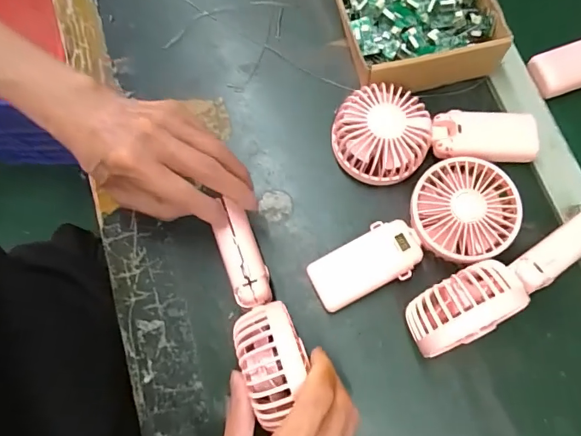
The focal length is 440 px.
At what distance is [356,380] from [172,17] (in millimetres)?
405

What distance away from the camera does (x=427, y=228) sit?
354 mm

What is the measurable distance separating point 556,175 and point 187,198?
338mm

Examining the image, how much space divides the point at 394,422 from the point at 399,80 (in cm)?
30.5

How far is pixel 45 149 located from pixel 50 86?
76.2 cm

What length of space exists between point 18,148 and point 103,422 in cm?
85.2

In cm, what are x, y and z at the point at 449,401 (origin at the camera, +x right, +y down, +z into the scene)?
(13.4, 15.4, 35.8)

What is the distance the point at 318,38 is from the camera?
0.455m

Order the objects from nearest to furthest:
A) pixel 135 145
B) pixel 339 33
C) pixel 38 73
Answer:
1. pixel 135 145
2. pixel 38 73
3. pixel 339 33

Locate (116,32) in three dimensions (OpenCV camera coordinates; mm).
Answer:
(-182, -196, 477)

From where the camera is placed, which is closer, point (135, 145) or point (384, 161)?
point (135, 145)

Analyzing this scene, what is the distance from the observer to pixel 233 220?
354mm

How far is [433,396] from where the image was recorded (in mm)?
361

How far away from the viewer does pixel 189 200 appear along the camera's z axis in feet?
1.079

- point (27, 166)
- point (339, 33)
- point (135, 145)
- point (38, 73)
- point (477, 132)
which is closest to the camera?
point (135, 145)

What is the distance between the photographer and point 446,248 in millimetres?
351

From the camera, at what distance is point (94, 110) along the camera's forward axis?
338 millimetres

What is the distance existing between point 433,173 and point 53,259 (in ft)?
1.261

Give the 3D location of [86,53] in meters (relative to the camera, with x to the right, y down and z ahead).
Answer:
(-0.206, -0.168, 0.463)

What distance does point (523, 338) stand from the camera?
1.171 ft

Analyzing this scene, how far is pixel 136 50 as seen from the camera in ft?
1.536

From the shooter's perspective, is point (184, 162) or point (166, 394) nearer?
point (184, 162)
